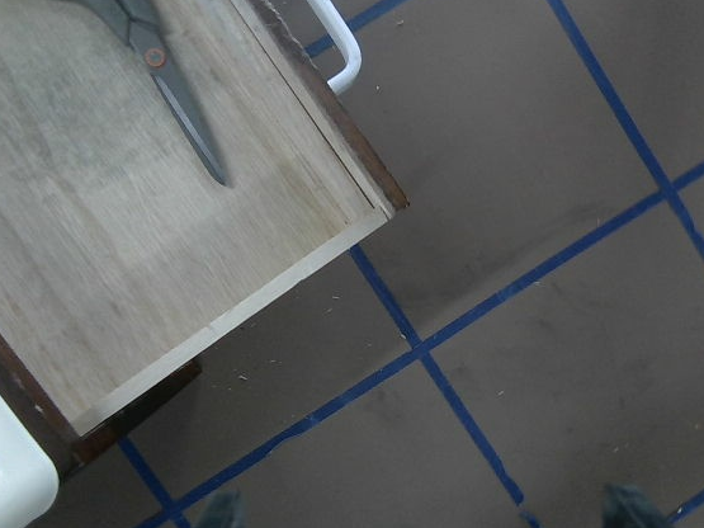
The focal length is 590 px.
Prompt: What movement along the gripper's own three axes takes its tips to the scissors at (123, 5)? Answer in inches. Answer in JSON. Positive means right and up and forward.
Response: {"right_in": -6.1, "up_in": 7.8, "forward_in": 7.5}

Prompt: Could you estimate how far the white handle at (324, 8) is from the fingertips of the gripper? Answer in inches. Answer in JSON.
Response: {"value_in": 10.5}

